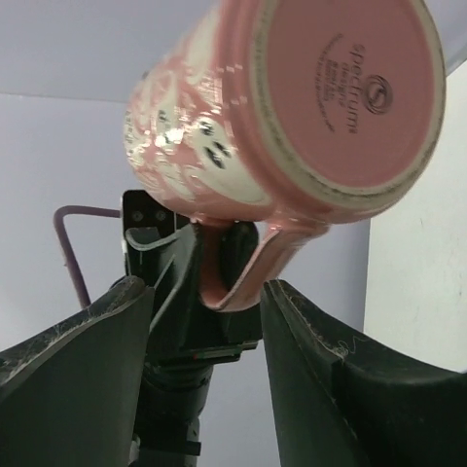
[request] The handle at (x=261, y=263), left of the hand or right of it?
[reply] Right.
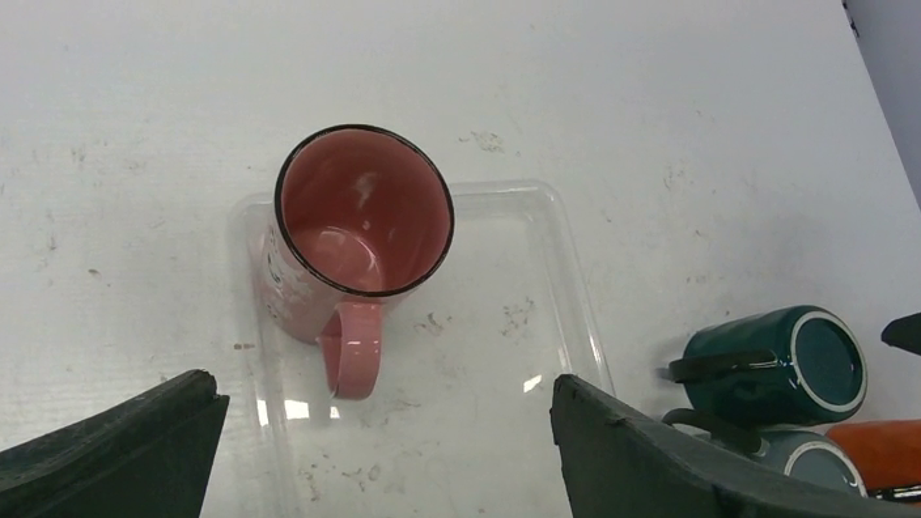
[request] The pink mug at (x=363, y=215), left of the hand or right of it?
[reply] Left.
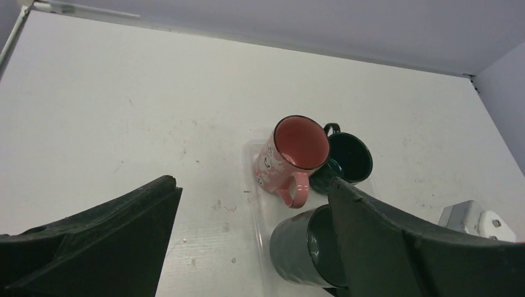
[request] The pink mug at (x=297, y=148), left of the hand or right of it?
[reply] Right.
